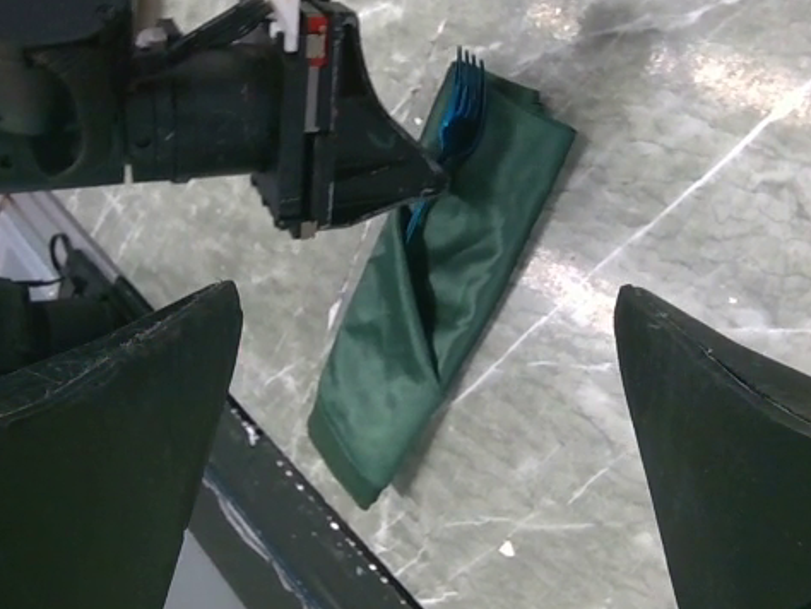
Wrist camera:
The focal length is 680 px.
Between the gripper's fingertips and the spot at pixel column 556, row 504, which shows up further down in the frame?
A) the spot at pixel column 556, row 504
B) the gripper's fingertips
A)
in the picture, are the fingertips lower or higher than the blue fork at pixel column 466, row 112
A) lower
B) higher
A)
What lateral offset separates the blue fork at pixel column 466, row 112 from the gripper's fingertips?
1.4 cm to the right.
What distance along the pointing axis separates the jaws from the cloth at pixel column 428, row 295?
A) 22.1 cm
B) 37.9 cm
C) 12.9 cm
C)
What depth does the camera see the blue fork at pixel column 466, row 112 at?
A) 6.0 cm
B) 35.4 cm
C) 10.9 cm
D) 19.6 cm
B)
